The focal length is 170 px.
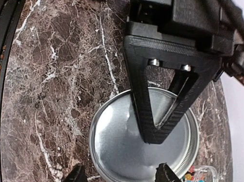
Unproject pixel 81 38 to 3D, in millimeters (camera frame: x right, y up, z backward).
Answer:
(-84, 111, -327)

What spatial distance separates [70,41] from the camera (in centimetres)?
31.1

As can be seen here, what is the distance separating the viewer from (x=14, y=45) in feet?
0.822

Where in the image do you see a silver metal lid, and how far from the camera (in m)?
[116,151], 0.123 m

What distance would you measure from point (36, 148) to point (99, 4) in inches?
14.00

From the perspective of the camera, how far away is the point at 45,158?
23.1 cm

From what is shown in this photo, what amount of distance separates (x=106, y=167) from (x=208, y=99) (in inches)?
19.06

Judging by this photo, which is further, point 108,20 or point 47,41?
point 108,20

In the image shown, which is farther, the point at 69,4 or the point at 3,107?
the point at 69,4

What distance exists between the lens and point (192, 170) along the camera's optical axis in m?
0.308

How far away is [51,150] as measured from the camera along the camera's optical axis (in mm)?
240

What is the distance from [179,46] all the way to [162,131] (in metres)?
0.062

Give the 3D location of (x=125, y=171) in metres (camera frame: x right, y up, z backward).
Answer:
(0.003, -0.066, -0.124)

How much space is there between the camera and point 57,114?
0.261 metres

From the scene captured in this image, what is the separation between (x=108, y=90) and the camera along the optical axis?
0.325 metres

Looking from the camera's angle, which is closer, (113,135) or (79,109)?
(113,135)

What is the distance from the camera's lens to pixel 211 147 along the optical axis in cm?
44.7

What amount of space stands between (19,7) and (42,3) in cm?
5.3
